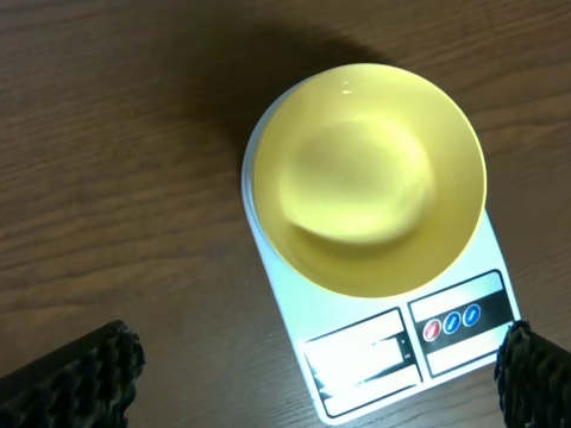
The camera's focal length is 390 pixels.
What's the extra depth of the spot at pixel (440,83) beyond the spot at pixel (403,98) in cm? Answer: about 7 centimeters
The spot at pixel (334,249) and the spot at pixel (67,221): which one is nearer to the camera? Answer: the spot at pixel (334,249)
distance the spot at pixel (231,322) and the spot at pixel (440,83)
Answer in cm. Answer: about 23 centimeters
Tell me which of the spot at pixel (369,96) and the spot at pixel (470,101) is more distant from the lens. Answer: the spot at pixel (470,101)
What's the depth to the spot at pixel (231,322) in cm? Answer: about 27 centimeters
